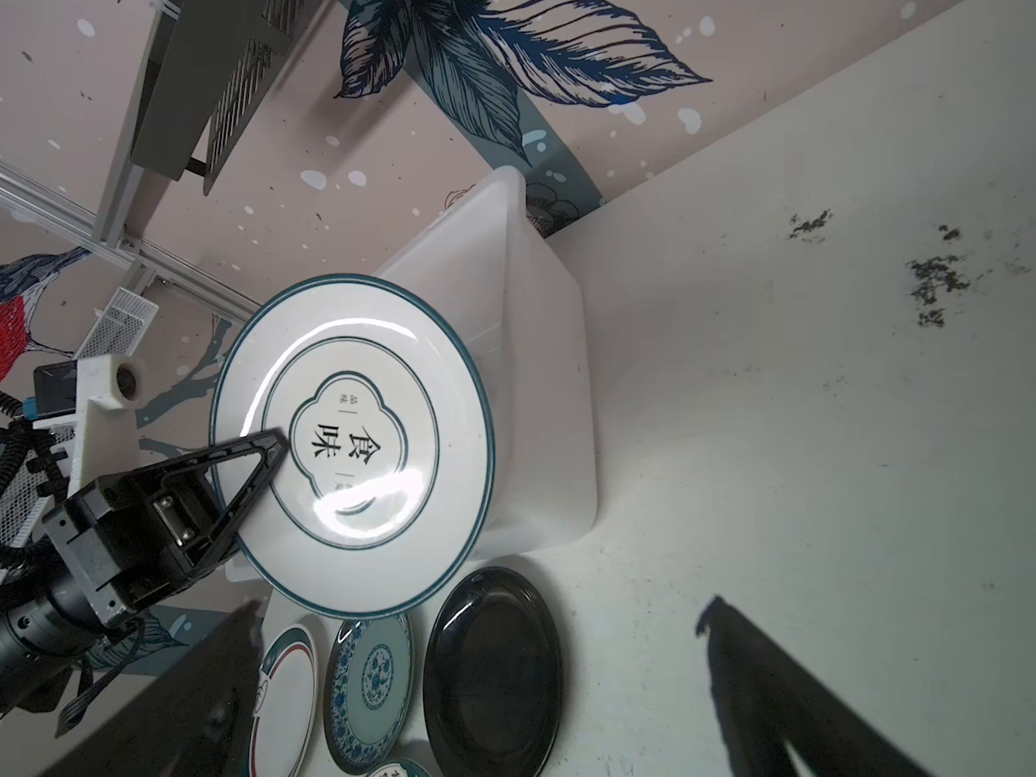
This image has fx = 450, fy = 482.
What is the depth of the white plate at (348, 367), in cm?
23.6
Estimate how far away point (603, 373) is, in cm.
42.1
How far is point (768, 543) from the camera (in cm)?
27.7
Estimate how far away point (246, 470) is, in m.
0.27
